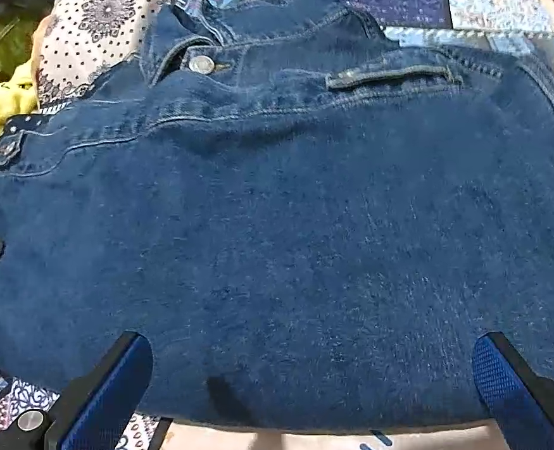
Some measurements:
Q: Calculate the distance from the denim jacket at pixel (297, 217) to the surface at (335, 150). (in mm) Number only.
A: 42
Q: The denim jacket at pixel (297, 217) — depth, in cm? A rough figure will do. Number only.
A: 18
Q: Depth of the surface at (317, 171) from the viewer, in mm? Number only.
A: 188
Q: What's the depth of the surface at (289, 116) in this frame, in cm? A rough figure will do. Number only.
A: 21
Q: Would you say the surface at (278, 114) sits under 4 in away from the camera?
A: nope
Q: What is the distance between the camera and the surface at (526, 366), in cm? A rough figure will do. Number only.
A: 8
